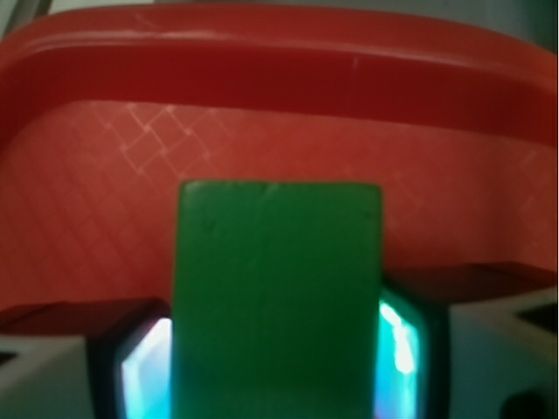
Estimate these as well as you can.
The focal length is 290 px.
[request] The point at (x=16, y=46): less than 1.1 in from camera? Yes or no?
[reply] No.
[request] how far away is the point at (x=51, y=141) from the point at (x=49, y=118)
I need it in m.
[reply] 0.007 m or so.
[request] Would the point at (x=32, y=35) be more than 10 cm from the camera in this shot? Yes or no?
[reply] No.
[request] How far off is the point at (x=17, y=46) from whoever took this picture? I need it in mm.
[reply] 65 mm.
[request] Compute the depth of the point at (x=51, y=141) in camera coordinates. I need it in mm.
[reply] The depth is 79 mm.
